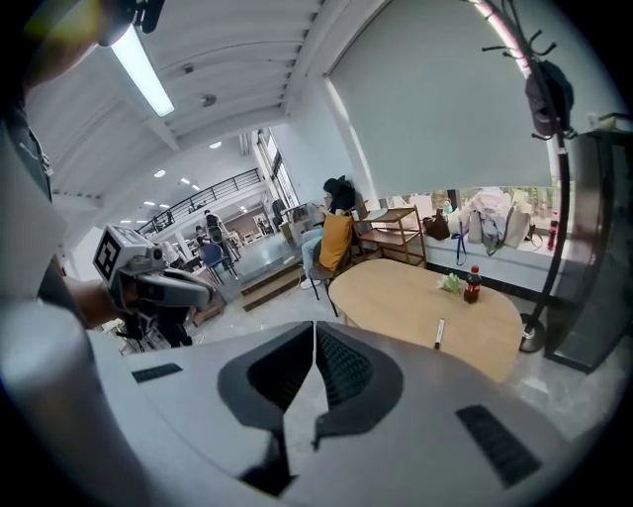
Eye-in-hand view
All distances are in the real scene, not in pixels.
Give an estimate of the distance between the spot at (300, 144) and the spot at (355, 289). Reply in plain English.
A straight line from the spot at (300, 144) to the spot at (355, 289) would be 270.9 centimeters long.
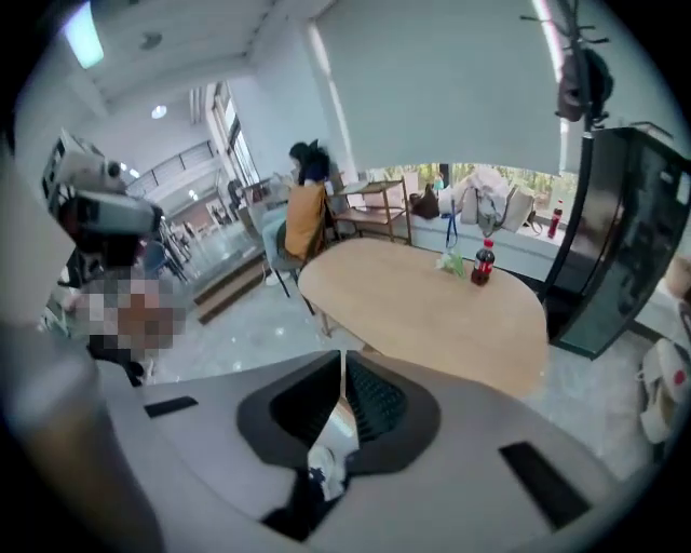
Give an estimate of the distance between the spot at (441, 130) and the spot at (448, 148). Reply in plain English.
A straight line from the spot at (441, 130) to the spot at (448, 148) would be 14.5 centimeters long.
